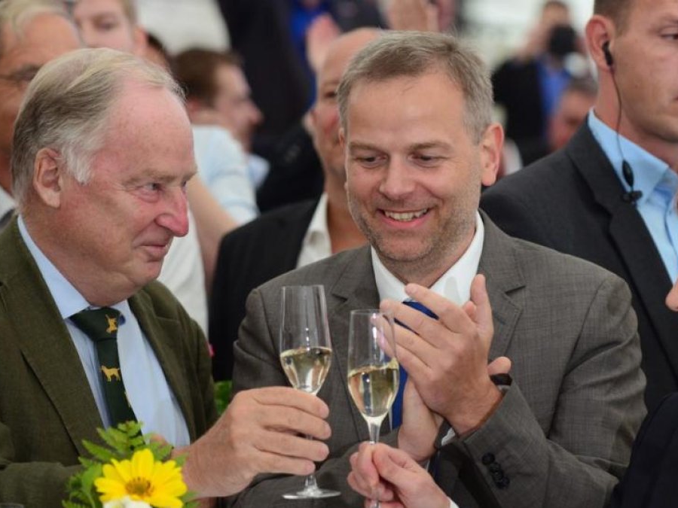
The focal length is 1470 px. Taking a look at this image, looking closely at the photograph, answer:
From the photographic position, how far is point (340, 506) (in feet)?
11.7

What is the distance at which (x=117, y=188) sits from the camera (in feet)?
11.9

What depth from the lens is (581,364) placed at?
3.66 m

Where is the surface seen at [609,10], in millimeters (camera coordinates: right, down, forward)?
(930, -838, 5059)

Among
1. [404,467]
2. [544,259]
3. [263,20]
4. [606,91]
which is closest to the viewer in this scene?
[404,467]

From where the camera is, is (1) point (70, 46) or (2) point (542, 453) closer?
(2) point (542, 453)

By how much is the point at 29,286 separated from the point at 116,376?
12.4 inches

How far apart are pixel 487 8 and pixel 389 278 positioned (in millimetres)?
10339

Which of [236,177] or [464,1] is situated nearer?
[236,177]

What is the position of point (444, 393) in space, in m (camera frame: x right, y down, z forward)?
(0.24, 0.31, 3.30)

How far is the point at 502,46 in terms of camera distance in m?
14.0

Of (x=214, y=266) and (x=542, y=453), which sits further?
(x=214, y=266)

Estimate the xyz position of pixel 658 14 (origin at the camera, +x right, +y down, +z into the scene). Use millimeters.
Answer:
(1061, -795, 4873)

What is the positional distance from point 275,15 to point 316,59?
1911 millimetres

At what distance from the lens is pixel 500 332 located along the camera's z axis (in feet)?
12.1

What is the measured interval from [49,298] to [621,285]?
1453 mm

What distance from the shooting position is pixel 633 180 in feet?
15.8

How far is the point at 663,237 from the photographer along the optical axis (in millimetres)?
4803

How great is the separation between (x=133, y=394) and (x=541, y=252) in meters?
1.12

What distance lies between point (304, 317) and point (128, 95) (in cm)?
83

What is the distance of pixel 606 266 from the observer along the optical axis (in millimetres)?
4604

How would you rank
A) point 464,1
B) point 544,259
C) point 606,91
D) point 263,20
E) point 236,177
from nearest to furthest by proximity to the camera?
point 544,259, point 606,91, point 236,177, point 263,20, point 464,1

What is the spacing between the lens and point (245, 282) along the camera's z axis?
17.8ft
